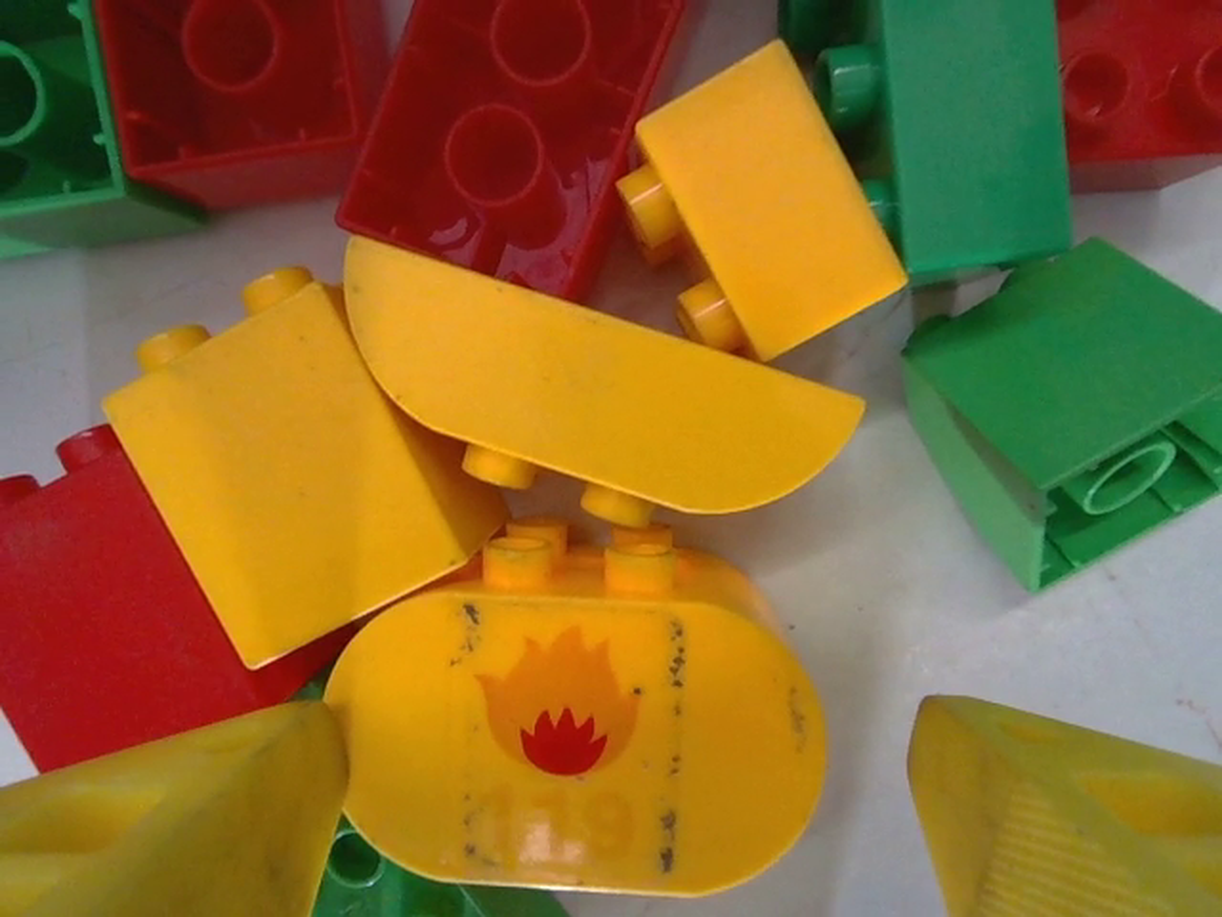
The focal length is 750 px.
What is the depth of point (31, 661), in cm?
9.5
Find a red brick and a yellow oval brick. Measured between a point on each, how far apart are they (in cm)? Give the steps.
Red brick: pixel (526, 125), depth ≈ 9.2 cm
Yellow oval brick: pixel (571, 736), depth ≈ 9.2 cm
Offset in the image plane ≈ 7.6 cm
Depth offset = 9.2 - 9.2 = 0.0 cm
Straight-line distance = sqrt(offset in the image plane^2 + depth offset^2) = sqrt(7.6^2 + 0.0^2) = 7.6 cm
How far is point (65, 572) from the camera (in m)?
0.093
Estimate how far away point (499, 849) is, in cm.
9.4
